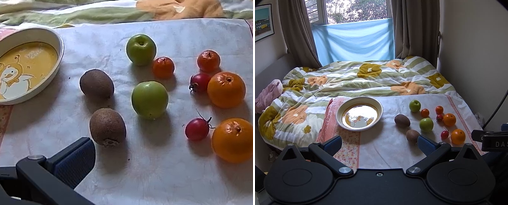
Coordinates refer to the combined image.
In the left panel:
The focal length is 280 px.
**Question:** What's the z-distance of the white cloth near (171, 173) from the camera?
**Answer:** 373 mm.

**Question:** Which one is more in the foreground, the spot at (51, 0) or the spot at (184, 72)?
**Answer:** The spot at (184, 72).

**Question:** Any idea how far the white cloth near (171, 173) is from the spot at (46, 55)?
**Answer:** 344 mm.

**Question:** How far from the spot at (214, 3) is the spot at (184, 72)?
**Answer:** 498 mm.

